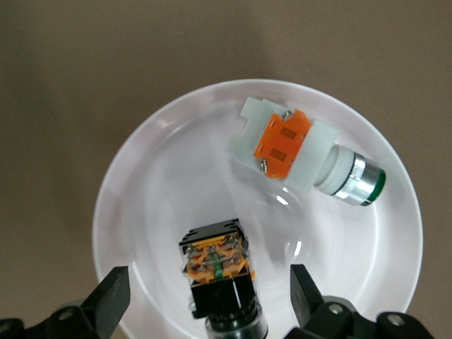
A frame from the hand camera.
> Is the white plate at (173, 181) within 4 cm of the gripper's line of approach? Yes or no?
No.
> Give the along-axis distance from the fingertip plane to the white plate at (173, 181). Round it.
1 cm.
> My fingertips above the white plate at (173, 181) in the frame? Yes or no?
No.
